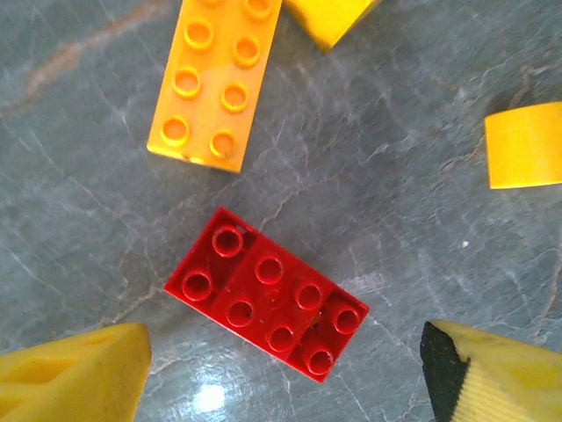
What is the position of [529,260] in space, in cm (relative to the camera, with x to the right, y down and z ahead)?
(11.5, 2.2, 15.5)

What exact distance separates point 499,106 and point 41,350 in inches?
7.18

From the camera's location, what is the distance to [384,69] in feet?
0.451

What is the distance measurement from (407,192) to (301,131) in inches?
2.00

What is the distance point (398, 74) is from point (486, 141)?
4.9cm

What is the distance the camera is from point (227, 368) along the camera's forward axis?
0.130 metres

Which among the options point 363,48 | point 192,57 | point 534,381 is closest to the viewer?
point 534,381

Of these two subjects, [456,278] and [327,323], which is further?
[456,278]

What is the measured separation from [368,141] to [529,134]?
6.4 cm

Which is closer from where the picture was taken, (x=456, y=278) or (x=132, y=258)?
(x=132, y=258)

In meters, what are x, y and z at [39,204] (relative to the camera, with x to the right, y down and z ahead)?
(-0.079, -0.002, 0.114)

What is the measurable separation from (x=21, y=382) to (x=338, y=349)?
0.087 metres

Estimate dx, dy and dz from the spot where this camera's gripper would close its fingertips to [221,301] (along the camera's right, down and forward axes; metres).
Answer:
(-0.019, -0.006, 0.016)

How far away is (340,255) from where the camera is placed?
137 mm

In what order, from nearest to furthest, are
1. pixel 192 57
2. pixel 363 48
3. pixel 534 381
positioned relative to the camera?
pixel 534 381 → pixel 192 57 → pixel 363 48

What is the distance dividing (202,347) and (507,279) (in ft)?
0.442

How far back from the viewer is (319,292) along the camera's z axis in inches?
4.44

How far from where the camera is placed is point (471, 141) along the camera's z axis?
0.147 meters

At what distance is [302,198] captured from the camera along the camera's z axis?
0.436ft

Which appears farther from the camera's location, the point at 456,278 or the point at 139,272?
the point at 456,278

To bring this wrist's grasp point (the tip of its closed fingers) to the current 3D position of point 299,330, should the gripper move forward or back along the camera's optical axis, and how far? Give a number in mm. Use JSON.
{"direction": "forward", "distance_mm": 21}

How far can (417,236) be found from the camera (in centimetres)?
14.3

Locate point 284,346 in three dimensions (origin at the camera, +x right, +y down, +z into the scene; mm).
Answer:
(2, 43, 111)

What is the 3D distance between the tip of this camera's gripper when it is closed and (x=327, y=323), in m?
0.032

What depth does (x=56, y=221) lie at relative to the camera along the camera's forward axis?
0.116 meters

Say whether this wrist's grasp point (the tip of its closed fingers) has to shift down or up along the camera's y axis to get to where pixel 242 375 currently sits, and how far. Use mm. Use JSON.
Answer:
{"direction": "down", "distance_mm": 28}

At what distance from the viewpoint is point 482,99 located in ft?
0.483
